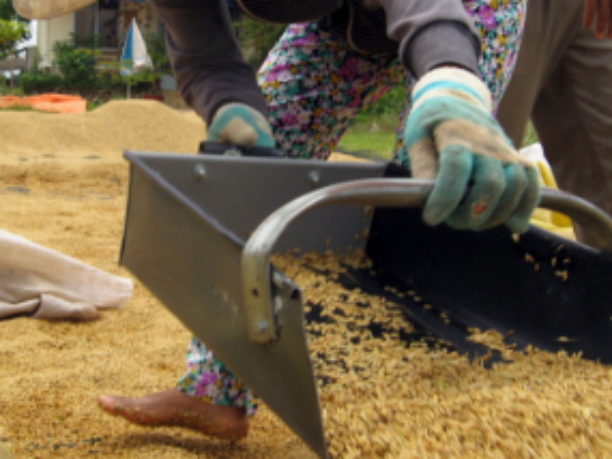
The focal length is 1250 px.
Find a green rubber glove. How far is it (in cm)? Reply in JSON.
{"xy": [467, 155], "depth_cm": 112.9}
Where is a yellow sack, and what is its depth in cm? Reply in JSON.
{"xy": [546, 181], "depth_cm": 251.9}
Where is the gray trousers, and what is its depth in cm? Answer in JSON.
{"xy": [585, 106], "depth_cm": 173.5}
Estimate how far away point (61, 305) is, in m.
1.976
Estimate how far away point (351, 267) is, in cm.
155.9
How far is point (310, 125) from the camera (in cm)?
162.2
